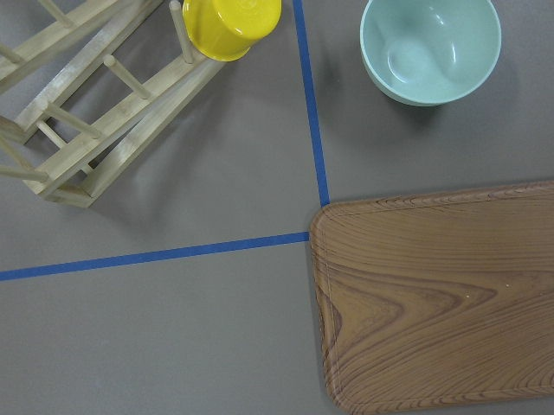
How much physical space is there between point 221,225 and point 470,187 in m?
0.27

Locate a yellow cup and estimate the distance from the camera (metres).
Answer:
(232,27), 0.339 metres

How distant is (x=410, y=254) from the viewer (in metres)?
0.42

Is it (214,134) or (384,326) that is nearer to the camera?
(384,326)

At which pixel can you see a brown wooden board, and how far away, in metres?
[432, 293], 0.412 metres

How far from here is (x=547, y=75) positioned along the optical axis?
43.4 cm

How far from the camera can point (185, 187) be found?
43.8 centimetres

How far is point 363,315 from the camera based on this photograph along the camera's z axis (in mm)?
412

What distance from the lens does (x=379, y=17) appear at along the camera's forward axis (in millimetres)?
419

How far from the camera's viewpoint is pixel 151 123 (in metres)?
0.43

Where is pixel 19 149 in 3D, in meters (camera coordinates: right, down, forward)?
(-0.286, -0.068, 0.446)

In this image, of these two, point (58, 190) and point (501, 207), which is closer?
point (58, 190)

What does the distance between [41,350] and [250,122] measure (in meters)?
0.33

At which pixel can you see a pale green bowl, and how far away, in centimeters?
(430, 47), 43.6 centimeters

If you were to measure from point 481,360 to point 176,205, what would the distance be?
35.5 cm

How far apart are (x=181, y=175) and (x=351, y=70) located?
0.722 feet

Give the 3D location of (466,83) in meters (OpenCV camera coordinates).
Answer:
(0.186, -0.125, 0.396)

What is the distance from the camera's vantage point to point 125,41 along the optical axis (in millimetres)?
452

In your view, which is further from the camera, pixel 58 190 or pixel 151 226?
pixel 151 226

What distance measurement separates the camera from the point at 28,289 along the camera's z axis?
434 millimetres
